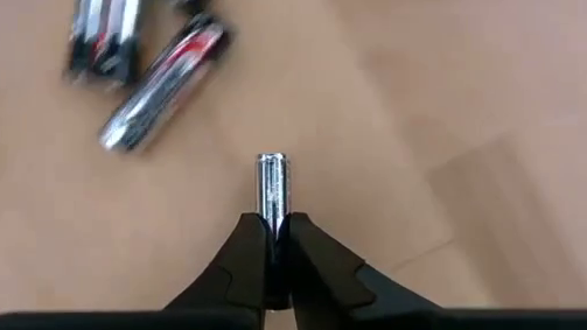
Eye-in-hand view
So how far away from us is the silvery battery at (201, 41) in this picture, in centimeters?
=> 11.4cm
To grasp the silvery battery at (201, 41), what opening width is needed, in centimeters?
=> 1.4cm
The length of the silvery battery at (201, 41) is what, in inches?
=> 2.0in
